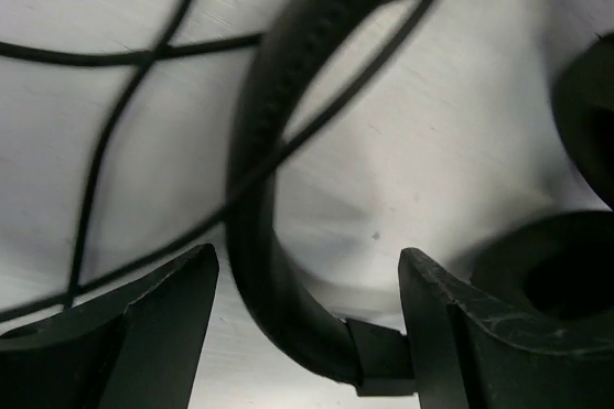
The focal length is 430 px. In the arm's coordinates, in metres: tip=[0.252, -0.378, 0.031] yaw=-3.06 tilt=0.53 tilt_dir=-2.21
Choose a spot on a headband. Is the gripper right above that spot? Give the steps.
Headband: pixel (266, 269)
Spot straight below the gripper: (296, 239)
Gap right in the picture ≈ -0.016 m
Gap up in the picture ≈ 0.004 m
Picture right, in the arm's axes = (cos(yaw), sin(yaw)) = (cos(-3.06), sin(-3.06)) = (-0.997, -0.082)
Picture up, in the arm's axes = (-sin(yaw), cos(yaw)) = (0.082, -0.997)
Move = gap right × picture right + gap up × picture up = -0.016 × (-0.997, -0.082) + 0.004 × (0.082, -0.997) = (0.016, -0.003) m
Goal = tip + move = (0.252, -0.378) + (0.016, -0.003) = (0.268, -0.381) m
Length of the move = √(0.016² + (-0.003)²) = 0.016 m
Lined up (within 0.02 m)? 0.016 < 0.02, so yes
